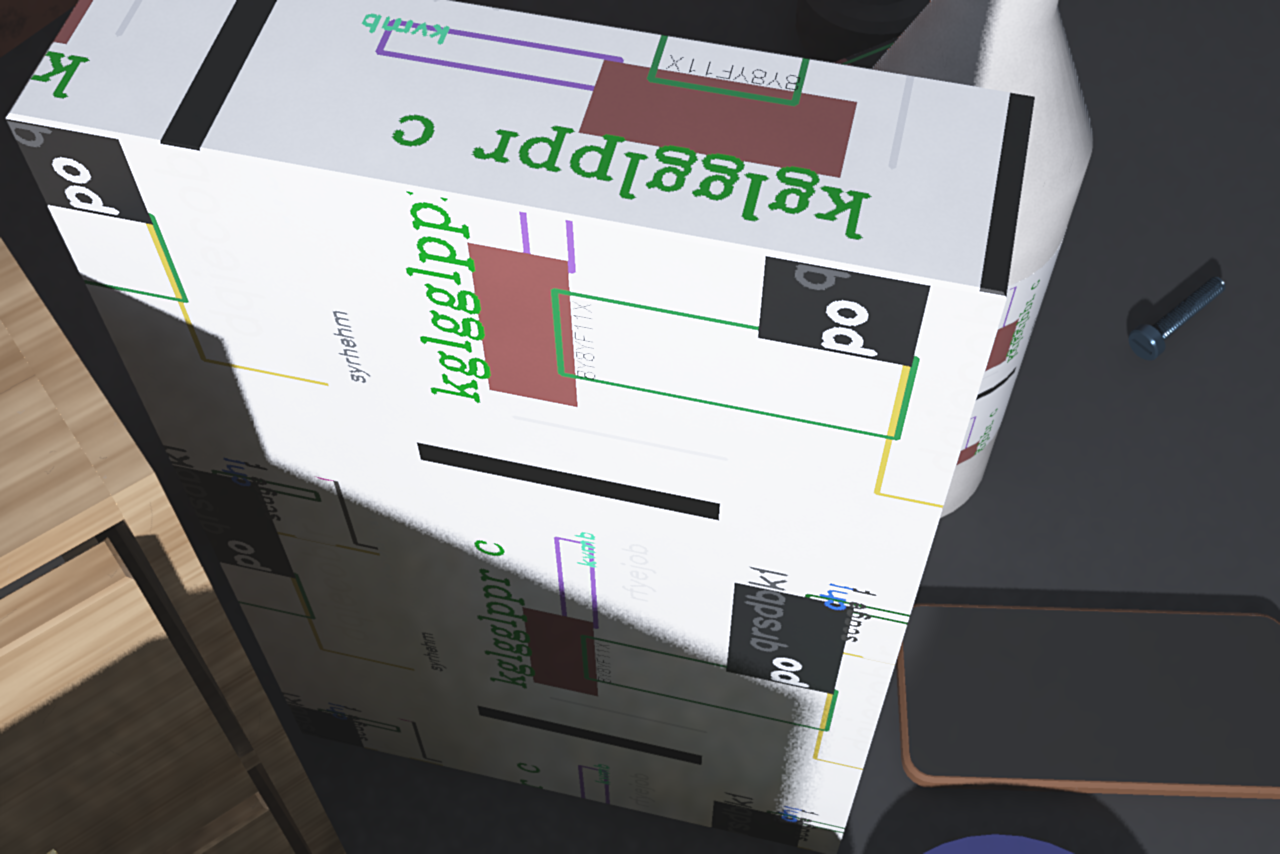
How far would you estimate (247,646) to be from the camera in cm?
60.6

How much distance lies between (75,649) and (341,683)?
0.213 m

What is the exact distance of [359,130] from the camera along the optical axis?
0.313 metres

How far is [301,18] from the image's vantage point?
33.1 centimetres

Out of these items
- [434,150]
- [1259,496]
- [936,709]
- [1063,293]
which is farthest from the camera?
[1063,293]

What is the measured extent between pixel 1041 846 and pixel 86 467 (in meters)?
0.355

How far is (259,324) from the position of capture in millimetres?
358

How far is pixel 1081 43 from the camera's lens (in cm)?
77.9

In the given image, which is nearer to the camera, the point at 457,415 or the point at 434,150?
the point at 434,150

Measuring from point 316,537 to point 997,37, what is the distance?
236mm

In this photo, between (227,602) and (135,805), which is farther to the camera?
(227,602)

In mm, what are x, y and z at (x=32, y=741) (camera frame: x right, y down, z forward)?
(-130, 67, 339)

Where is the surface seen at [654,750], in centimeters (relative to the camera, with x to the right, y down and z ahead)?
(0.5, 10.5, 51.7)

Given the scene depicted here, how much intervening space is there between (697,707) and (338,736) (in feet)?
0.536

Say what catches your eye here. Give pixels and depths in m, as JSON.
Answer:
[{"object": "box", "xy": [545, 370], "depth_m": 0.346}]

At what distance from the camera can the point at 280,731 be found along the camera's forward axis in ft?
1.415

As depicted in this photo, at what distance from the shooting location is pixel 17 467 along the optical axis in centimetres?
32.1

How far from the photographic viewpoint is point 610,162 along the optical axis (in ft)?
1.012
